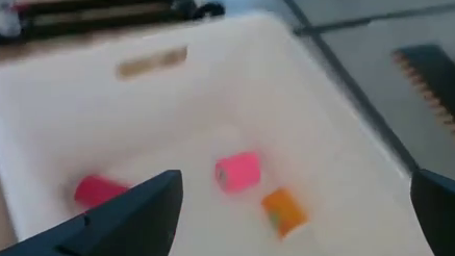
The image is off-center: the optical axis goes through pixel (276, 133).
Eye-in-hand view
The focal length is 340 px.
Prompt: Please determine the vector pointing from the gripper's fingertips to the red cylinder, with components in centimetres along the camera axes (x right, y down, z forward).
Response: (-23.0, 5.6, 31.2)

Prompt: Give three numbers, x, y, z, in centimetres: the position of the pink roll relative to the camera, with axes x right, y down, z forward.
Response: (-5.3, 5.4, 47.6)

